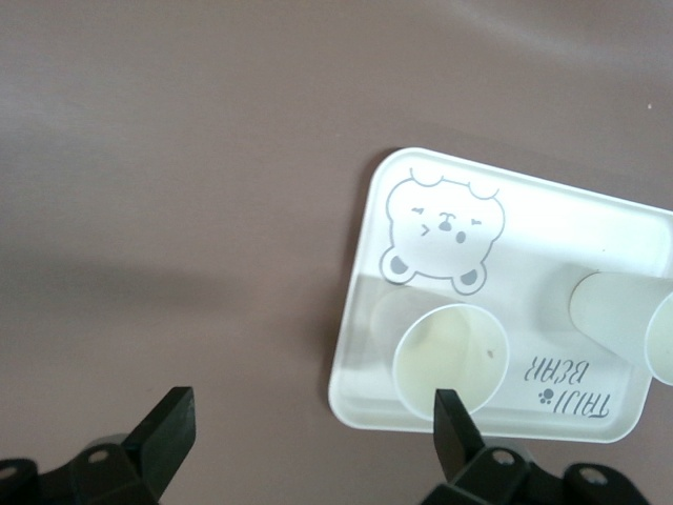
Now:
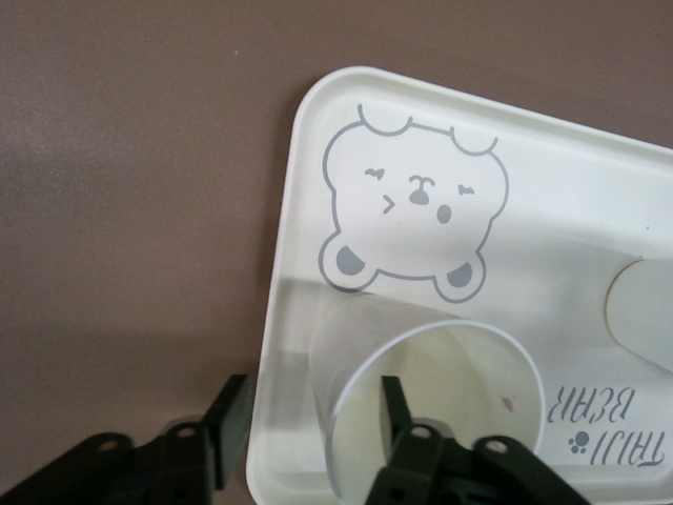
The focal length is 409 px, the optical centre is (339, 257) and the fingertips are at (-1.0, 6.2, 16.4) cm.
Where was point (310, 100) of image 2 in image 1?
[382, 168]
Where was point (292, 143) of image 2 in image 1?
[370, 193]
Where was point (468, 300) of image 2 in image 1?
[473, 294]
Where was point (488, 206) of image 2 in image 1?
[490, 233]
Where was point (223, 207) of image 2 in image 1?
[325, 229]
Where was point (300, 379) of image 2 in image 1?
[363, 338]
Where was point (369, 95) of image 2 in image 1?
[417, 162]
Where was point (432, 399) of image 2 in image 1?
[446, 355]
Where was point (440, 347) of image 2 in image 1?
[453, 323]
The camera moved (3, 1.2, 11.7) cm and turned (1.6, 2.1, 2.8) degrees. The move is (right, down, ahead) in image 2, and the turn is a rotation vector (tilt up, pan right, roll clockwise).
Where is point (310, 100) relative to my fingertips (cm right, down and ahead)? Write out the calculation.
In image 1: (382, 168)
Lens distortion: small
Corrected for the turn = (382, 168) rotated by (-1.6, -2.1, -2.8) degrees = (363, 179)
Disparity in y = 179 - 100 = 79 px
Pixels from centre = 179 - 257 = -78 px
Depth = (focal length × move down - pixels from centre × move ahead) / disparity = (409 × 1.2 - (-78) × 11.7) / 79 = (490.8 - (-912.6)) / 79 = 1403.4 / 79 = 17.8 cm
Right of the camera = (x - centre x) × depth / focal length = (310 - 339) × 17.8 / 409 = -1.3 cm
Down from the camera = (y - centre y) × depth / focal length = (100 - 257) × 17.8 / 409 = -6.8 cm
Offset = (right, down, depth) - fingertips = (-1.3, -6.8, 17.8) - (-1.0, 6.2, 16.4) = (-0.3, -13.0, 1.4) cm
If I closed now, would that point be between the fingertips? no
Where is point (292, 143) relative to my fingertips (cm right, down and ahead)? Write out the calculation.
In image 1: (370, 193)
Lens distortion: small
Corrected for the turn = (370, 193) rotated by (-1.6, -2.1, -2.8) degrees = (352, 204)
Disparity in y = 204 - 143 = 61 px
Pixels from centre = 204 - 257 = -53 px
Depth = (focal length × move down - pixels from centre × move ahead) / disparity = (409 × 1.2 - (-53) × 11.7) / 61 = (490.8 - (-620.1)) / 61 = 1110.9 / 61 = 18.2 cm
Right of the camera = (x - centre x) × depth / focal length = (292 - 339) × 18.2 / 409 = -2.1 cm
Down from the camera = (y - centre y) × depth / focal length = (143 - 257) × 18.2 / 409 = -5.1 cm
Offset = (right, down, depth) - fingertips = (-2.1, -5.1, 18.2) - (-1.0, 6.2, 16.4) = (-1.1, -11.3, 1.8) cm
If I closed now, would that point be between the fingertips? no
